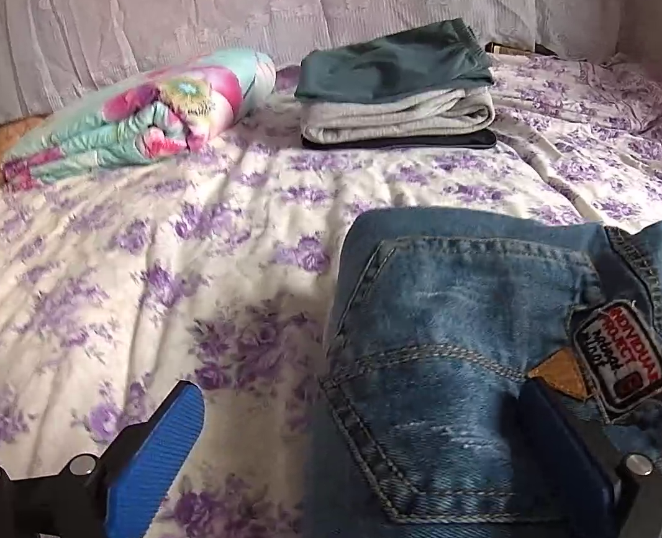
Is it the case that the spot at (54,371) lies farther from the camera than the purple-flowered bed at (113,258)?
No.

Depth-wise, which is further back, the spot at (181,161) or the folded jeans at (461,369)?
The spot at (181,161).

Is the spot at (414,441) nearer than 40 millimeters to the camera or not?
No.

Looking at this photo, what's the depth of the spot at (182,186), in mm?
Approx. 368 millimeters.

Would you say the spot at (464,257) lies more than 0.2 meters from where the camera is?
No.

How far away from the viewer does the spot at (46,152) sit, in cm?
Approx. 48.2 centimeters.

